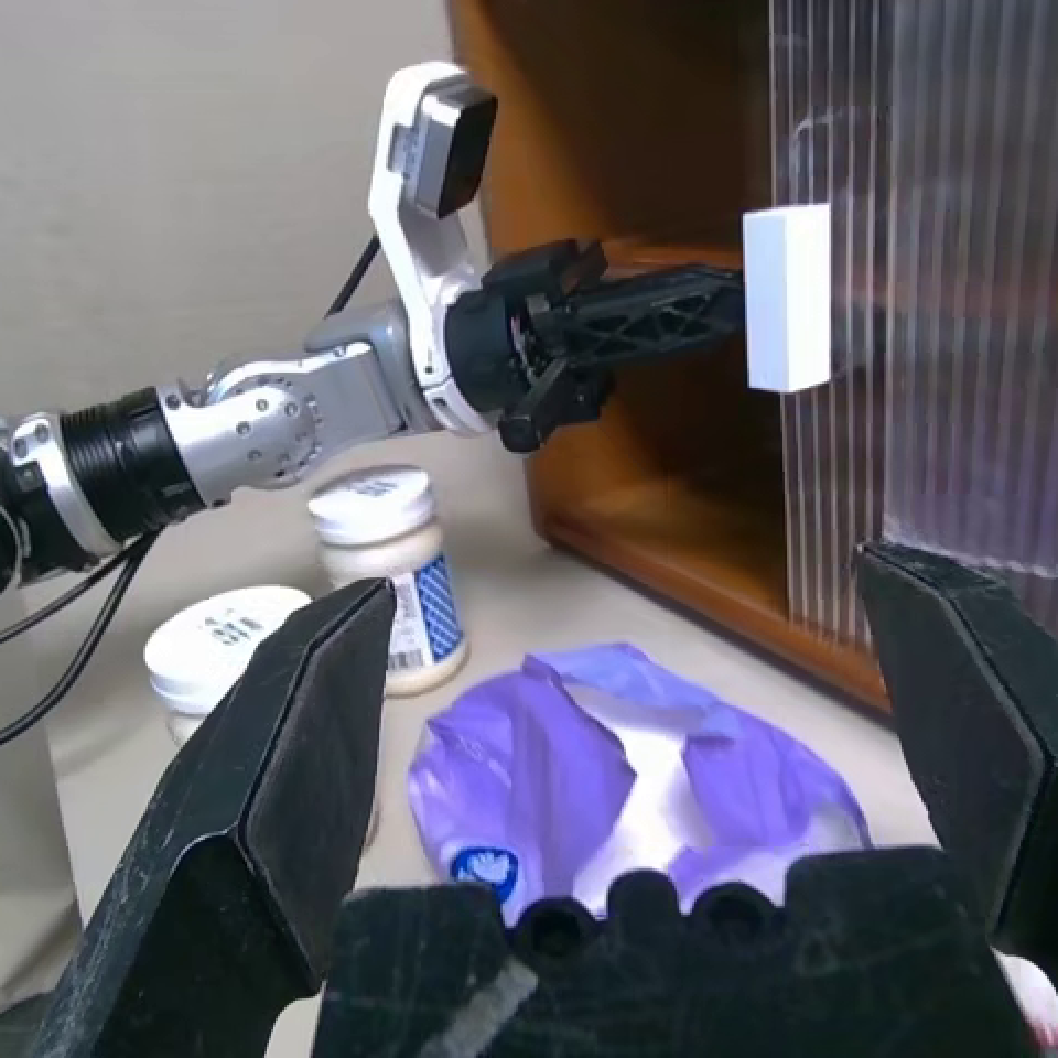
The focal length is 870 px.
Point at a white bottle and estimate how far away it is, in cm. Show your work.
Pixel: (378, 527)
Opposite edges: (364, 473), (418, 691)
Size in the image = √((418 - 364)² + (691 - 473)²) = 225 px
Actual size ≈ 9.3 cm
Depth = focal length × actual size / size in the image = 870 × 9.3 / 225 = 36.0 cm
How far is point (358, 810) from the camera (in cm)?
9.0
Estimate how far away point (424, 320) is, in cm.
32.2
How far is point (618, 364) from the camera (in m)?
0.312
